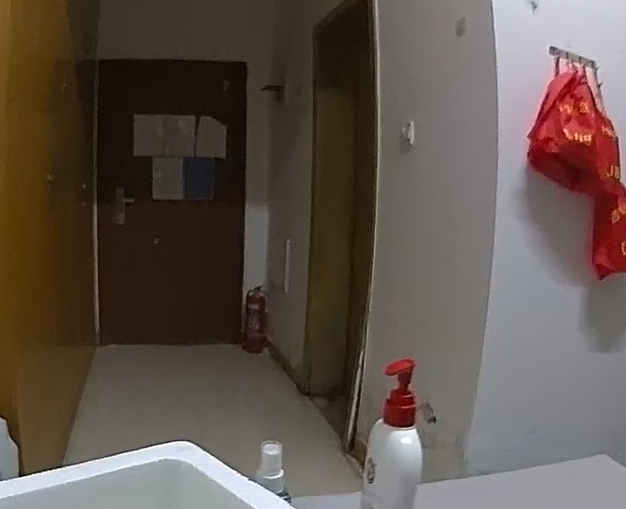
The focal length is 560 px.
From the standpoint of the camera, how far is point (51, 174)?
1.939 m

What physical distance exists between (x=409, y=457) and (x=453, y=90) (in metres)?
1.487

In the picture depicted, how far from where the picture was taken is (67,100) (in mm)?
2253

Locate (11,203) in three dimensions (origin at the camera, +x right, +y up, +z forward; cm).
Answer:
(-76.3, 15.6, 128.3)

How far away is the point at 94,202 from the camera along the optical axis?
144.75 inches

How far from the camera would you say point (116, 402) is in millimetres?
2701

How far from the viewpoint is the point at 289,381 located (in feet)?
10.760

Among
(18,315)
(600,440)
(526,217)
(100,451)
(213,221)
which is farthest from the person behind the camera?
(213,221)

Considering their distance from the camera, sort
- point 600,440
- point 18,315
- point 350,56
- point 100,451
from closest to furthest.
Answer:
point 18,315 → point 600,440 → point 100,451 → point 350,56

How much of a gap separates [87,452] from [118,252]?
189.7 centimetres

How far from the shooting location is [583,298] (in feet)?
5.287

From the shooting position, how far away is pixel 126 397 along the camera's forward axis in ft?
9.229

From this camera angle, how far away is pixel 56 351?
1962mm

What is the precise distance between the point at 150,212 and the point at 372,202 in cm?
201.4

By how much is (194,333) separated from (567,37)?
3226 millimetres

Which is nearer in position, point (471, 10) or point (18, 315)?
point (18, 315)

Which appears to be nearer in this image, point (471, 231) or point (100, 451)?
point (471, 231)

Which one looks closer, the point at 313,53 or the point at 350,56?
the point at 350,56

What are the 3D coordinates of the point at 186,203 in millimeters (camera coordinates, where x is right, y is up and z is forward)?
(-881, 369, 3870)

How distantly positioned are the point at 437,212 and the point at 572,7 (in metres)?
0.844

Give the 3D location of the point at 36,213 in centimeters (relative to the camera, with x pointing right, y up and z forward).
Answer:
(-86.5, 15.5, 161.6)

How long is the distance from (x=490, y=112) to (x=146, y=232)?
2858 mm

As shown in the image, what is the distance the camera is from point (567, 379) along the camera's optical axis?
5.334 feet
